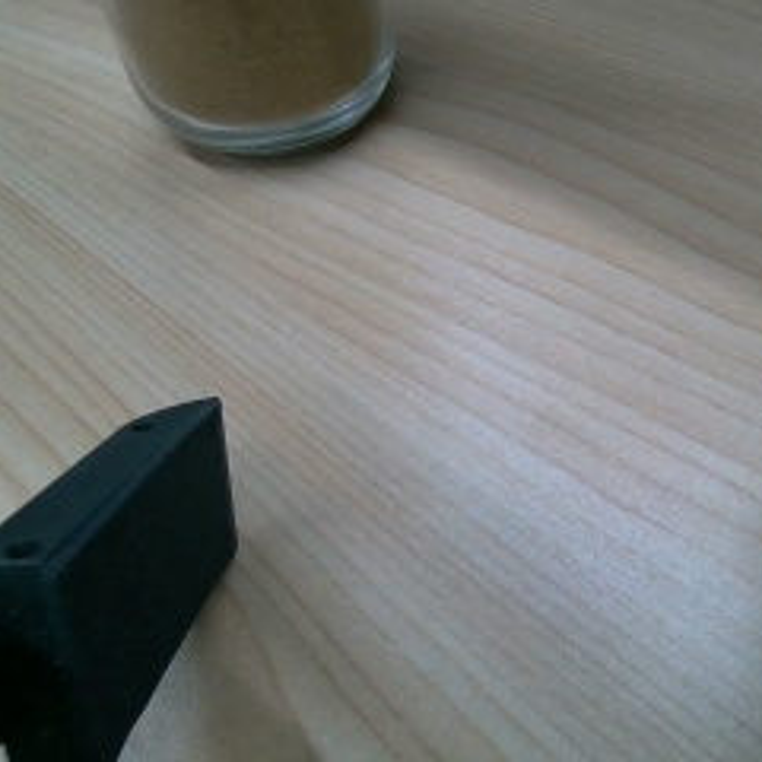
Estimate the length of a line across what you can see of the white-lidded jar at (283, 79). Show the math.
Real span ≈ 7.4 cm
Edges: (131, 79), (388, 79)
Span in pixels = 388 - 131 = 257 px
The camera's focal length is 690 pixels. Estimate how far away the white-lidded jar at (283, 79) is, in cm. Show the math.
Distance = focal length · real span / span in pixels = 690 · 7.4 / 257 = 19.9 cm
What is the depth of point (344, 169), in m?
0.209
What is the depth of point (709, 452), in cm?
14.8
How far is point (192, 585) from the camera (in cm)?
8.6
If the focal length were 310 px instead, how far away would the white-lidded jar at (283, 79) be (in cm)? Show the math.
Distance = focal length · real span / span in pixels = 310 · 7.4 / 257 = 8.9 cm
